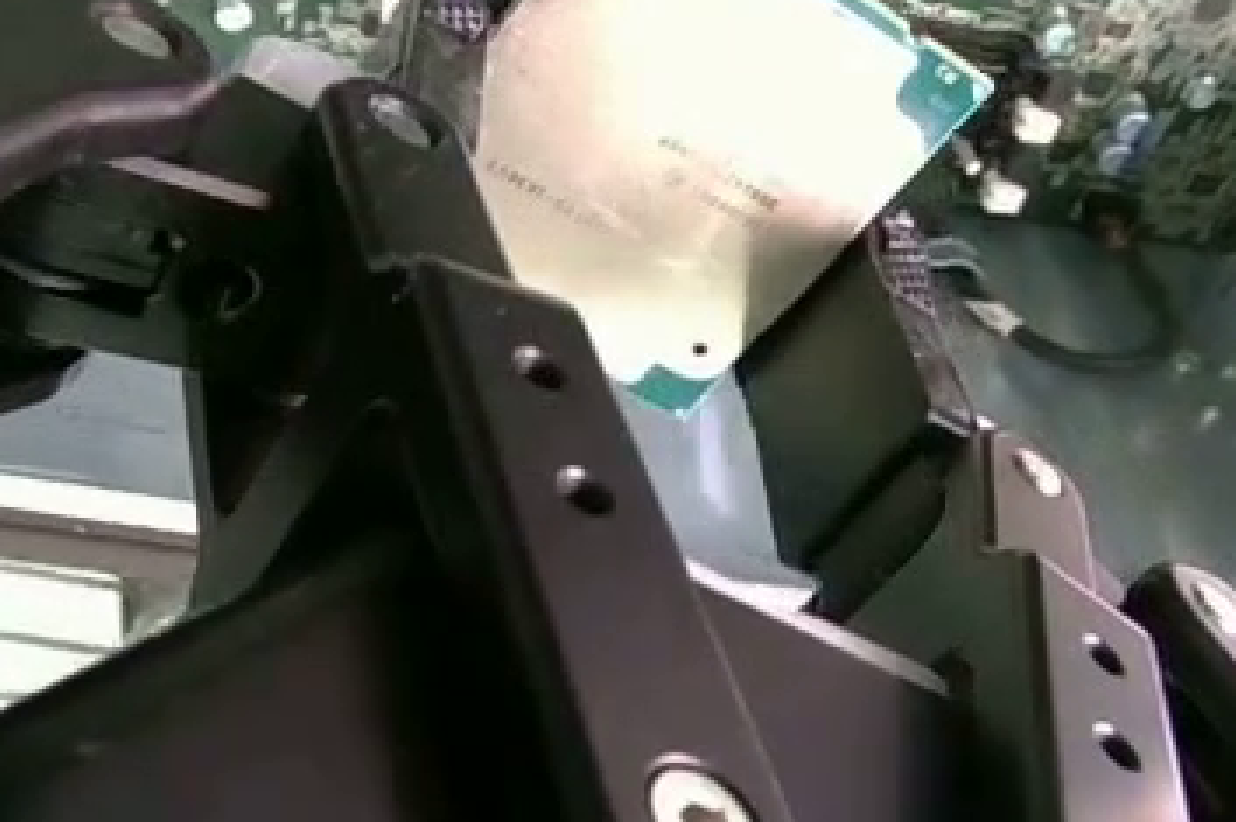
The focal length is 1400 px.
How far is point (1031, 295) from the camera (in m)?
0.333
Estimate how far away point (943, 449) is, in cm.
13.6
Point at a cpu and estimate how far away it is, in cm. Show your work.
Pixel: (705, 124)
Edges: (497, 17), (839, 254)
Span in the image = sqrt((839 - 497)^2 + (254 - 17)^2) = 416 px
Real span ≈ 4.6 cm
Distance = focal length * real span / span in the image = 1400 * 4.6 / 416 = 15.5 cm
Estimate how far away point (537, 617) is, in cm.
7.3
